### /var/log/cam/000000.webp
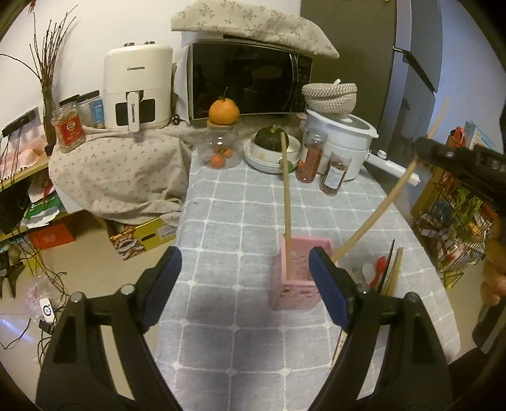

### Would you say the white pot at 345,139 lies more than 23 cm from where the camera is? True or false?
True

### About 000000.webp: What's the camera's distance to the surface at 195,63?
About 42.3 cm

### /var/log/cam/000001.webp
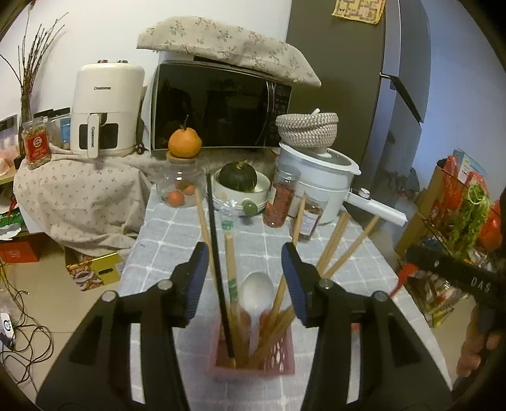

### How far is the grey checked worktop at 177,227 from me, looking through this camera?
About 40.7 cm

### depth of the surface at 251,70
About 49.3 cm

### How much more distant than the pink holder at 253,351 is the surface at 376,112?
About 33.7 cm

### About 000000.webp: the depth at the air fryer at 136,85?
About 42.5 cm

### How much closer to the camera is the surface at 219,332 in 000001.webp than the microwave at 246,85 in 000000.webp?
38.4 cm

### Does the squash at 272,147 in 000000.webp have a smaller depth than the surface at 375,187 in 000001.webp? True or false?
True

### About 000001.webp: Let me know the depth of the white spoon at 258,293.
About 16.8 cm

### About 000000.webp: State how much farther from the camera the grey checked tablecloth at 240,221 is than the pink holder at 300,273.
About 9.8 cm

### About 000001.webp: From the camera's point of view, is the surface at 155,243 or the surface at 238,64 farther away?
The surface at 238,64

